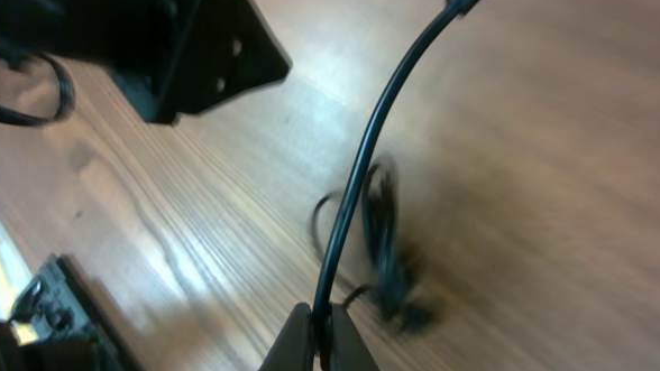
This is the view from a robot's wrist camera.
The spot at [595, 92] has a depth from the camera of 298 mm.
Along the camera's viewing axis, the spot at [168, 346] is 377 mm out.
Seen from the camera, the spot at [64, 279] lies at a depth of 419 mm.
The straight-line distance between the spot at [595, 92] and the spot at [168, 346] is 463 mm.
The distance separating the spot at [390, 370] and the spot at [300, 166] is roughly 203 mm.
